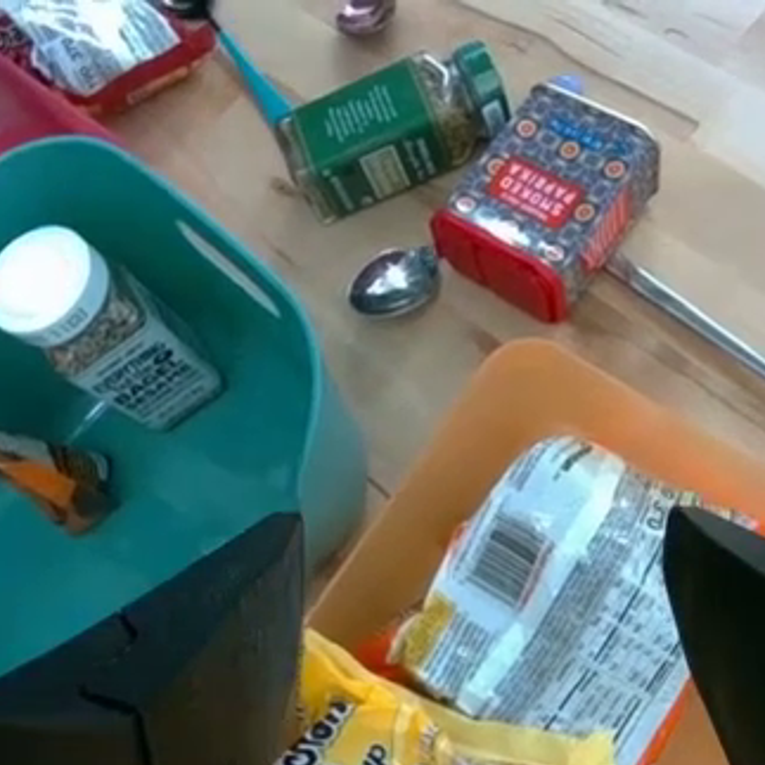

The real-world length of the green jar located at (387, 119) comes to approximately 10.6 cm.
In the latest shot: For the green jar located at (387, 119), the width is 5.6 cm.
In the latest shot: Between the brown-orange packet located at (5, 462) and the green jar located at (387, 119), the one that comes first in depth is the brown-orange packet.
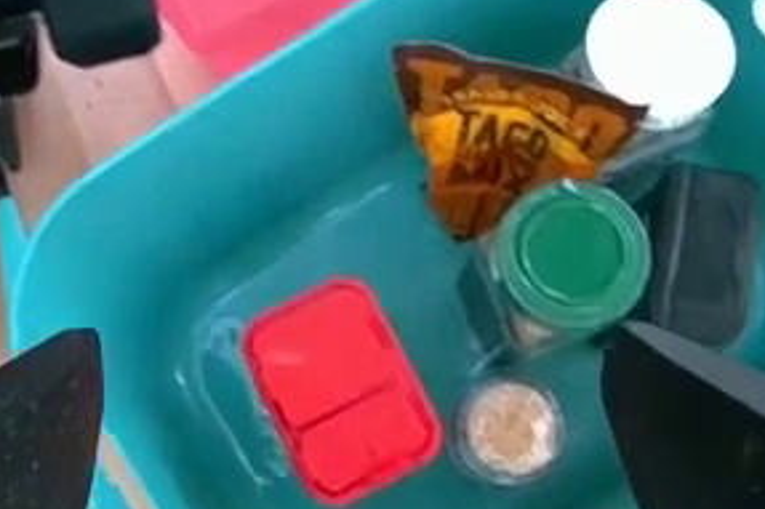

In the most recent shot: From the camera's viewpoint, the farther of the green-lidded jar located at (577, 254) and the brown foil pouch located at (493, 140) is the brown foil pouch.
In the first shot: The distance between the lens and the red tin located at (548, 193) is 32.4 cm.
